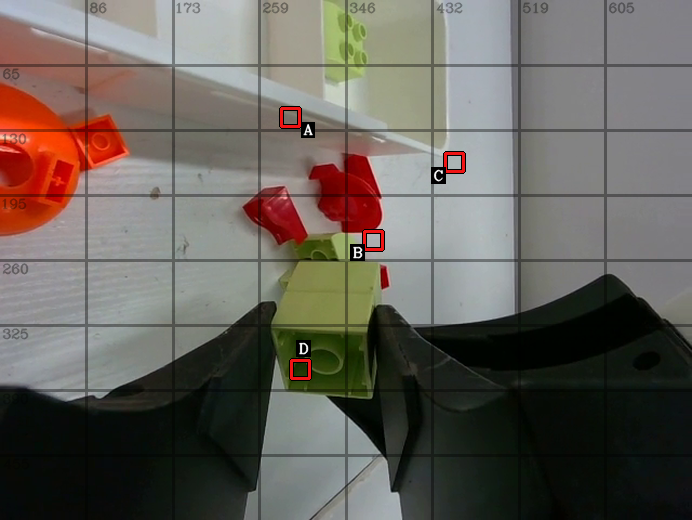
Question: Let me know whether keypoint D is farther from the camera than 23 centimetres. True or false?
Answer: false

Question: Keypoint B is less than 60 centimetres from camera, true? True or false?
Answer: true

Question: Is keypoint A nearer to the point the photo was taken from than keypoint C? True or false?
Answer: true

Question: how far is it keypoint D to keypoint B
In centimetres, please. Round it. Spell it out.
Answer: eighteen centimetres

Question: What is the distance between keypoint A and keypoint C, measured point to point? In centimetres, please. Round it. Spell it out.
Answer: thirty centimetres

